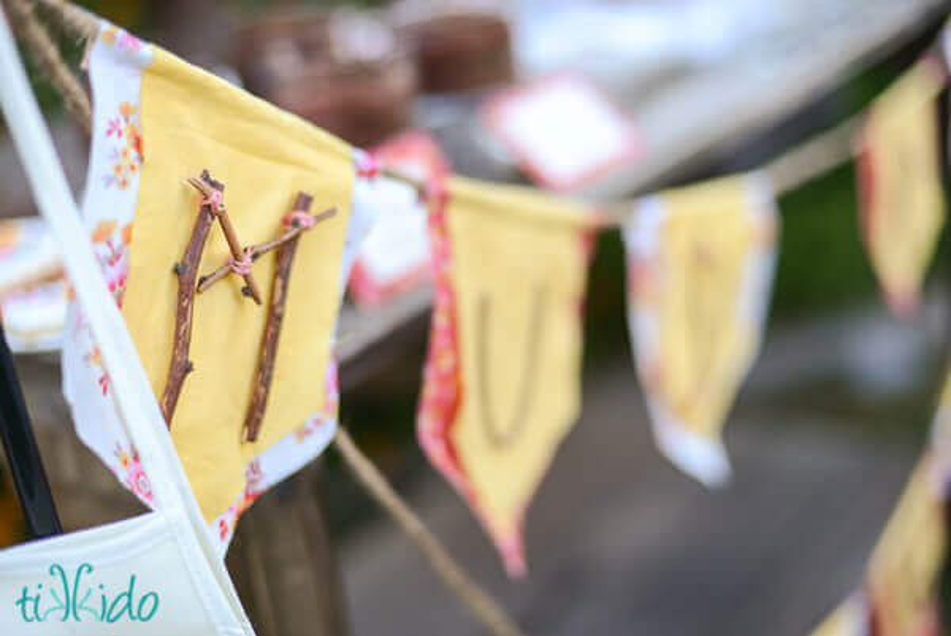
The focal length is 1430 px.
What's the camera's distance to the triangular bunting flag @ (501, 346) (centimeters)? 85.6 cm or so.
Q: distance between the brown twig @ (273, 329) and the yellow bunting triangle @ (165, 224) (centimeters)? ~7.9 cm
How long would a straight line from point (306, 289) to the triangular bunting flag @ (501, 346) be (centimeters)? The distance is about 22.0 cm.
